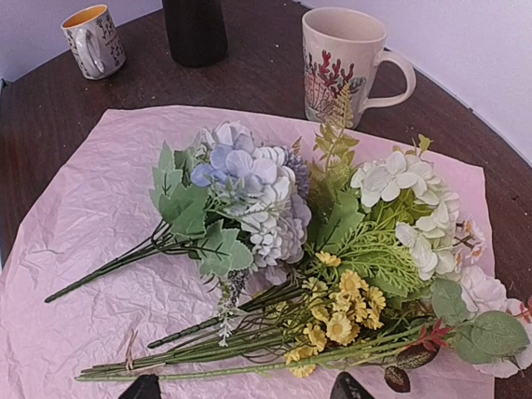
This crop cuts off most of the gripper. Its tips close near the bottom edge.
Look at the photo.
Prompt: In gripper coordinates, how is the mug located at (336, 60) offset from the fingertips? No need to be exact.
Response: 10 centimetres right, 12 centimetres up and 26 centimetres forward

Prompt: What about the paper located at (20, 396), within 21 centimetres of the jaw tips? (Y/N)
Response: N

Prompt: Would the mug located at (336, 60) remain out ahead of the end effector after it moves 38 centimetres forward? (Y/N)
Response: N

